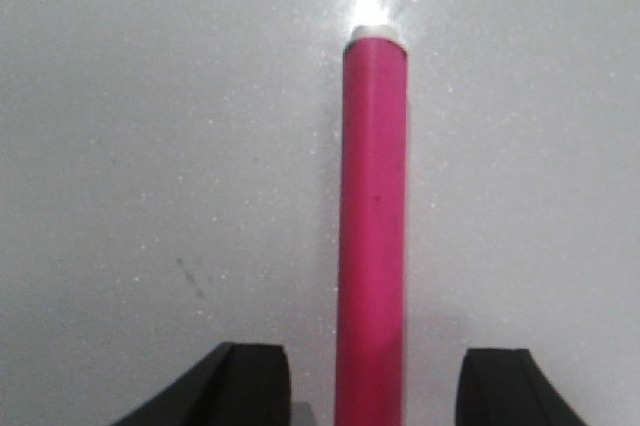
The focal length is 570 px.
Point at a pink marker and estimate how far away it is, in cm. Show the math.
Location: (376, 63)
Edges: (339, 236), (402, 238)
Apparent size = sqrt((402 - 339)^2 + (238 - 236)^2) = 63 px
Real size: about 1.5 cm
Distance = focal length * real size / apparent size = 570 * 1.5 / 63 = 13.6 cm
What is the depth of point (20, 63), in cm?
15.5
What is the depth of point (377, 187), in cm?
13.0
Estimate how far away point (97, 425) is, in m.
0.142
